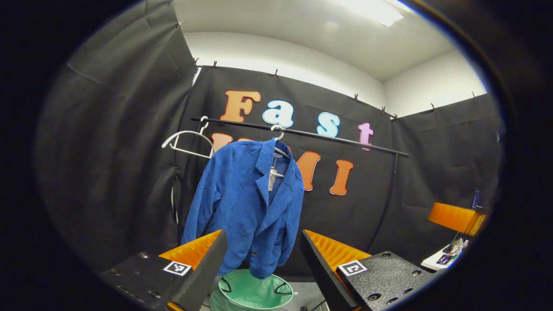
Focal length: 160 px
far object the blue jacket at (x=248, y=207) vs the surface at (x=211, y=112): the surface at (x=211, y=112)
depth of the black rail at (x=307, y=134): 54.4 centimetres
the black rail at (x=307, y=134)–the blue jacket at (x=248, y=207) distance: 35.4 centimetres
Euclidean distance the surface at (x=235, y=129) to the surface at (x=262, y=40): 191.7 centimetres
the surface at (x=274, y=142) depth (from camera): 52.6 centimetres
